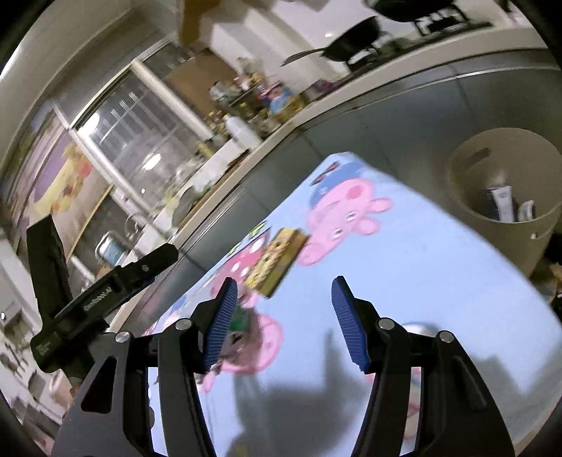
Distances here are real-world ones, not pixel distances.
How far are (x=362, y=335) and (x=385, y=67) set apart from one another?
57.3 centimetres

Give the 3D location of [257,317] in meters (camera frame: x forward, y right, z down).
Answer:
(0.308, -0.038, 0.133)

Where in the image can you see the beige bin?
(491, 165)

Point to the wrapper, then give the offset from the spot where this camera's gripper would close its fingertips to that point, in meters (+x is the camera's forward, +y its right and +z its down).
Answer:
(241, 319), offset (0.153, -0.059, 0.090)

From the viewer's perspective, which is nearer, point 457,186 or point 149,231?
point 457,186

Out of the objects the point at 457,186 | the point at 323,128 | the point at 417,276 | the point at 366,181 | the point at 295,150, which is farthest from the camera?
the point at 295,150

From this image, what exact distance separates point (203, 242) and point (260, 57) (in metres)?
1.149

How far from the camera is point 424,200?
0.706 ft

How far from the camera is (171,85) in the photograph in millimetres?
1194

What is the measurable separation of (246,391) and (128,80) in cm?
211.7

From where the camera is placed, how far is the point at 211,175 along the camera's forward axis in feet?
4.143

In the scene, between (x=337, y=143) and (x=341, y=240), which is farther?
(x=337, y=143)

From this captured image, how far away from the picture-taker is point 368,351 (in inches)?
2.58

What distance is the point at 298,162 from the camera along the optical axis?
38.27 inches

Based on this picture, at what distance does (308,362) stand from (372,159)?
740mm

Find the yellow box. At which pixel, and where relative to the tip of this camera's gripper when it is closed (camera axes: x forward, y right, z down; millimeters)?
(278, 262), offset (202, -9, 15)

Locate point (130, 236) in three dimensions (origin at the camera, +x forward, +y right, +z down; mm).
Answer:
(1198, -1032, 45)

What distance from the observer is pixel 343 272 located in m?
0.253

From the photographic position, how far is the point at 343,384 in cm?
15.5

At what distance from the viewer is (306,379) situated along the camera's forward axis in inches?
7.23
